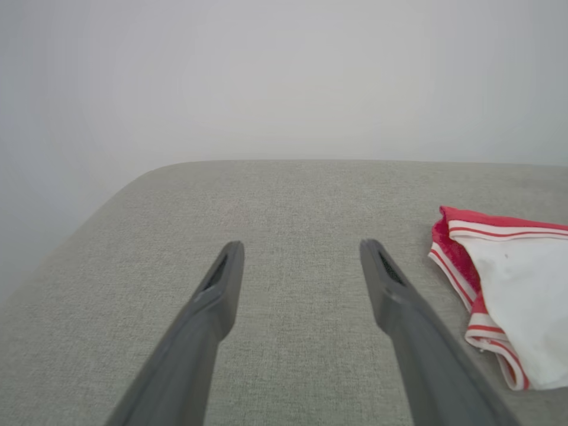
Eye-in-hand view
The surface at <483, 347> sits 19 cm from the camera.
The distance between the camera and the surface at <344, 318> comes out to 22 cm.
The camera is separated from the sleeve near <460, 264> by 23 cm.
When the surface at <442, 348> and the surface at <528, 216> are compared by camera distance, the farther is the surface at <528, 216>.
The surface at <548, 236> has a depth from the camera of 21 cm.
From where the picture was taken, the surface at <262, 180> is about 42 cm away.
